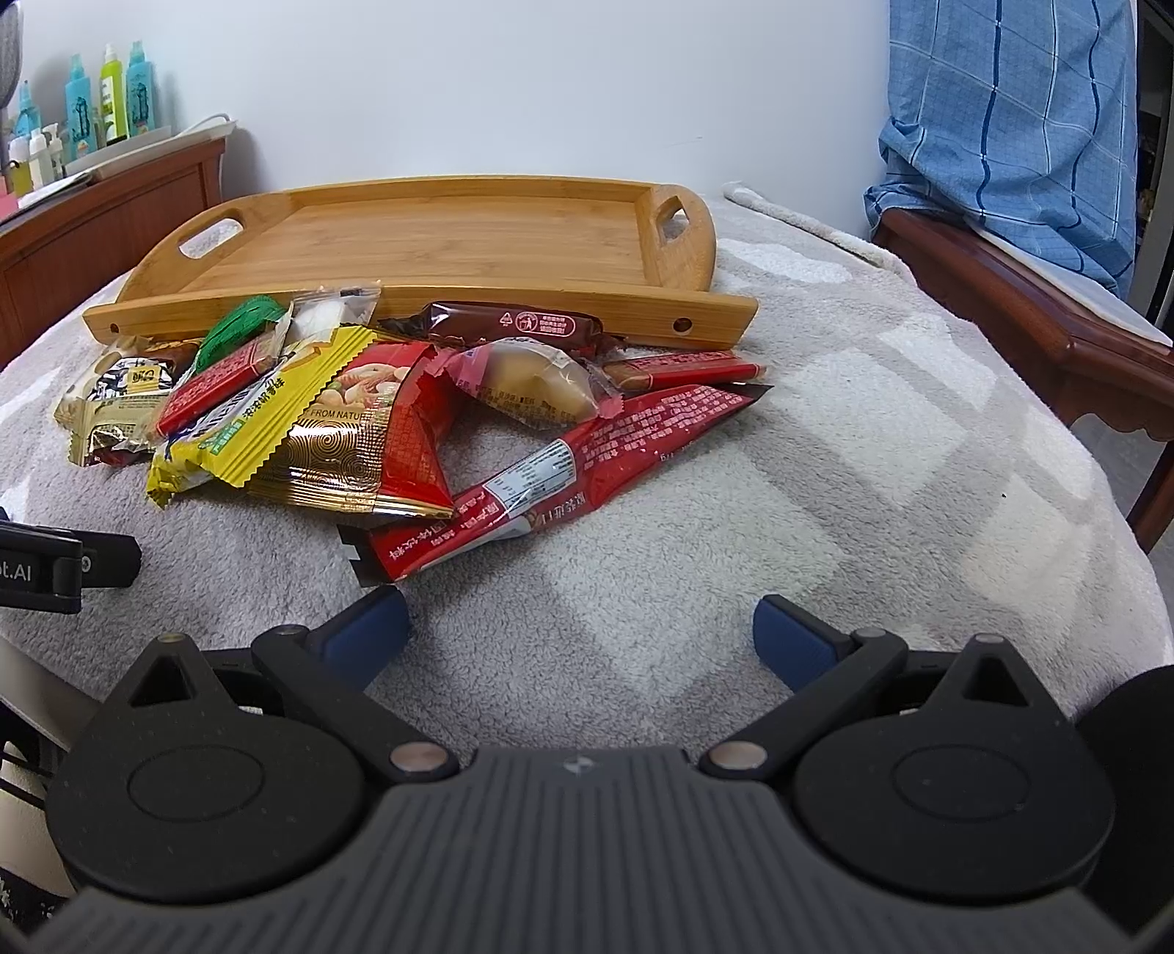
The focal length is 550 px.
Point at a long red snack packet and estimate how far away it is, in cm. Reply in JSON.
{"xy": [569, 478], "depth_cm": 16.8}
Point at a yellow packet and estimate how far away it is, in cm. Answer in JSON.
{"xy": [234, 439], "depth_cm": 13.5}
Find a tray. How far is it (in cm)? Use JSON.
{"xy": [527, 240], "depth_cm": 32.2}
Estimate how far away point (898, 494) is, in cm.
18.9
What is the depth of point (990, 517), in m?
0.183
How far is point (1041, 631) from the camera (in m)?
0.141
